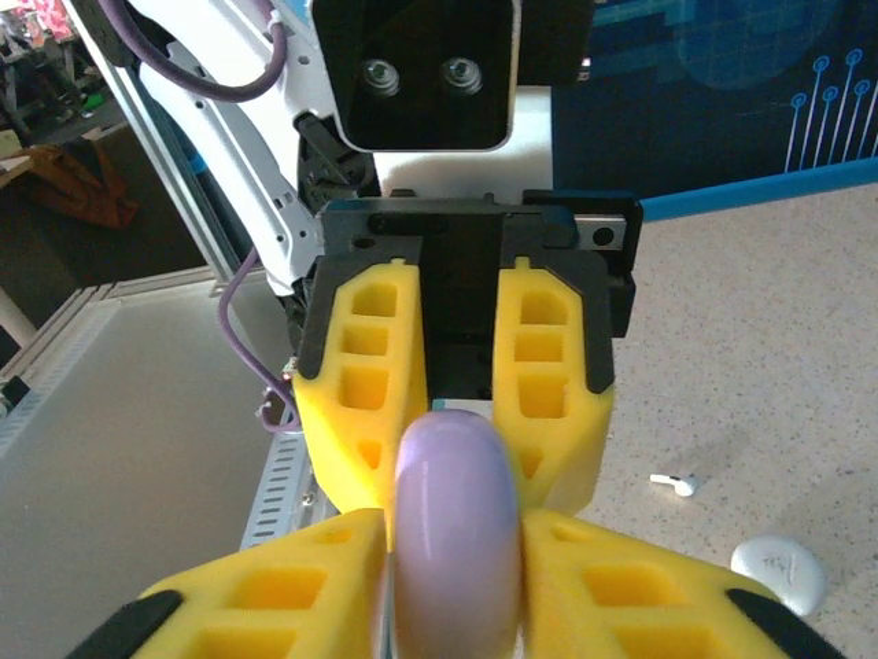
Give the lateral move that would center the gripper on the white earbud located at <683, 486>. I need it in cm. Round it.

17 cm right

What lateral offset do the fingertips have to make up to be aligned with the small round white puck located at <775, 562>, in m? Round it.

0.20 m right

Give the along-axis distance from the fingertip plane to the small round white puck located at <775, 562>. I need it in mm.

around 164 mm

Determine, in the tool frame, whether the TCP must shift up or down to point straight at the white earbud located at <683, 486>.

down

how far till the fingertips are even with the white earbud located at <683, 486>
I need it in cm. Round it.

around 23 cm

